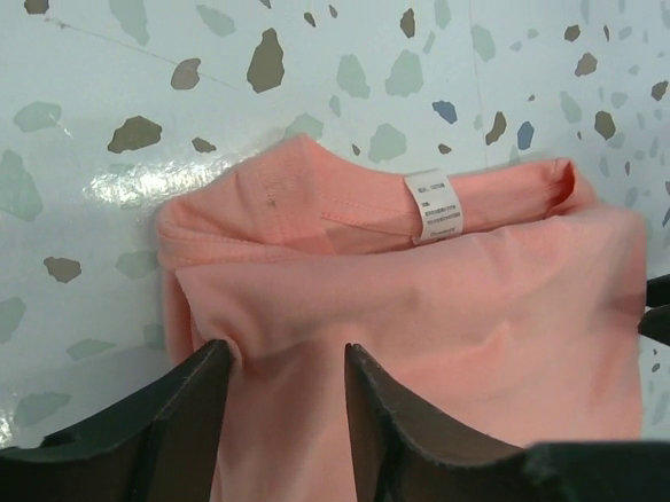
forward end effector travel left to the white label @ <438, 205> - 8.4 centimetres
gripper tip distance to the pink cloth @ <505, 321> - 10.5 centimetres
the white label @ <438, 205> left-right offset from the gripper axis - 6.9 centimetres right
